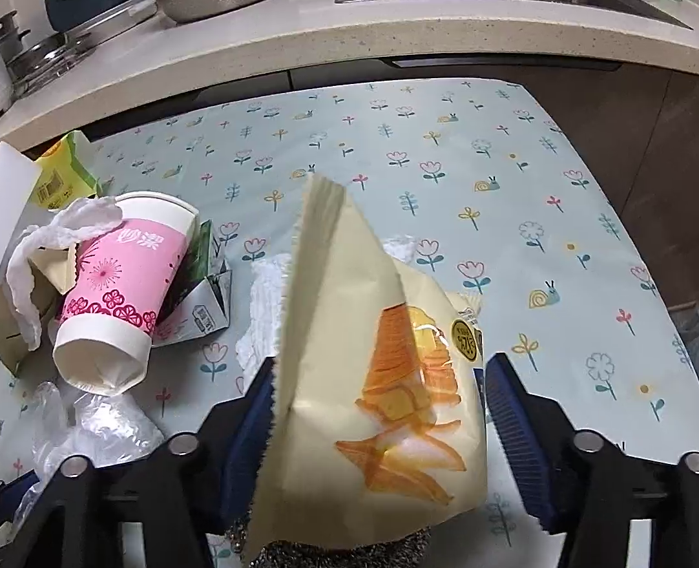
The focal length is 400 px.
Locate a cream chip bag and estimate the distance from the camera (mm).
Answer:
(385,348), 102 mm

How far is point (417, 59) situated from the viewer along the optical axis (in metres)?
0.374

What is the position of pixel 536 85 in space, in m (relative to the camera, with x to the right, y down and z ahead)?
(0.218, -0.235, 0.395)

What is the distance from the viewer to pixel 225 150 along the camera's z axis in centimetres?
34.2

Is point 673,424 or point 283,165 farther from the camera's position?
point 283,165

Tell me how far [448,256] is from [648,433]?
14.9cm

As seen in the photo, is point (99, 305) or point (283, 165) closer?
point (99, 305)

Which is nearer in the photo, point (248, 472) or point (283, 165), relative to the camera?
point (248, 472)

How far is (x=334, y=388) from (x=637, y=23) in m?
0.583

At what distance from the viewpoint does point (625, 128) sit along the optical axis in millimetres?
434

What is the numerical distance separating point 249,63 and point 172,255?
11.86 inches

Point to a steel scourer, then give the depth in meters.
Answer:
[333,561], 0.112 meters

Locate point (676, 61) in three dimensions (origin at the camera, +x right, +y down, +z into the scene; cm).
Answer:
(41.6, -28.7, 32.5)

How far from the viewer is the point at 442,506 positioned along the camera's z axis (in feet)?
0.312

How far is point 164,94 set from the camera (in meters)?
0.390

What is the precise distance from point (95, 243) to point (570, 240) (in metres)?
0.262

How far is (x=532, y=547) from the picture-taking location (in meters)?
0.127

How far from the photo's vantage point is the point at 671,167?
48.0 cm

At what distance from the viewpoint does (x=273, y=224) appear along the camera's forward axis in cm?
26.7
